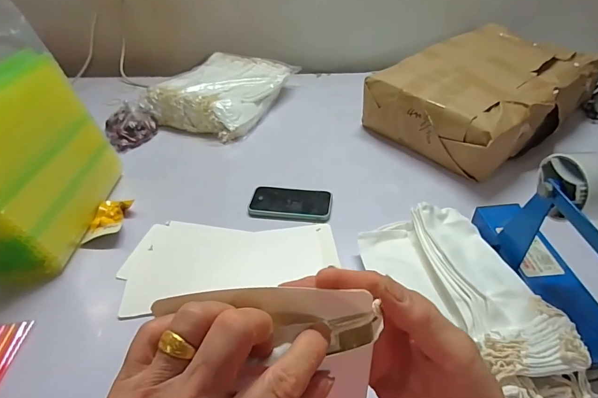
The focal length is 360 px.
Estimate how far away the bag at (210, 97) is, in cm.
102.4
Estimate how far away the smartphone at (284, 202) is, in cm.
70.4
